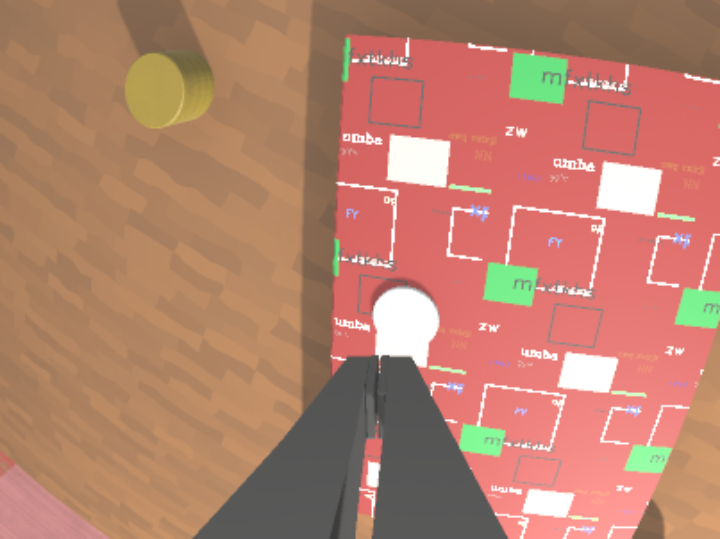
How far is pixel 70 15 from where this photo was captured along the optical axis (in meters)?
0.225

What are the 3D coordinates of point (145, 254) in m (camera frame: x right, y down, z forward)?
(-0.106, -0.006, 0.261)

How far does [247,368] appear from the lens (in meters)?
0.268

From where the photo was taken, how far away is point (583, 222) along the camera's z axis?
17.1 cm

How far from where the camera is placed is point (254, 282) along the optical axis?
24.7 cm

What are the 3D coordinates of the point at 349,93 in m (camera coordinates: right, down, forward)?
(-0.004, -0.058, 0.177)

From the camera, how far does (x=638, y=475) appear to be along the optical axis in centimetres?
20.2

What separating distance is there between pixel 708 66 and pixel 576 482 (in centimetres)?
17.4

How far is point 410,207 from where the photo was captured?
0.611ft

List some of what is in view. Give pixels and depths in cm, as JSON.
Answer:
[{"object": "cylinder", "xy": [168, 88], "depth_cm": 19.8}, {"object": "book", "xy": [544, 261], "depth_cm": 18.0}, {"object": "coin", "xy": [406, 316], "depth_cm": 20.0}]

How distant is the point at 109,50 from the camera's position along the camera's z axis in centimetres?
22.6

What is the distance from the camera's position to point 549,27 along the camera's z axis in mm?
173
